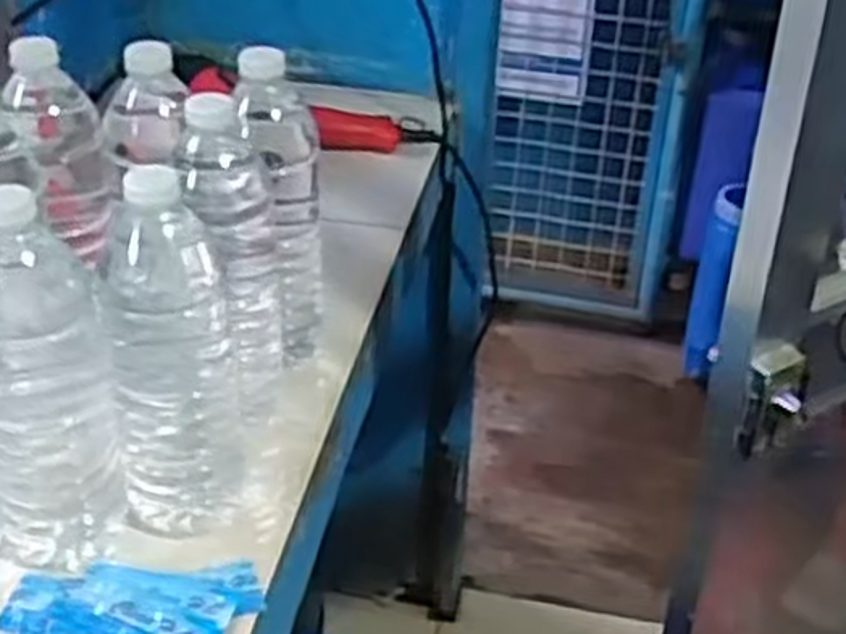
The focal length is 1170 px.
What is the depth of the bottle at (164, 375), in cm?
72.2
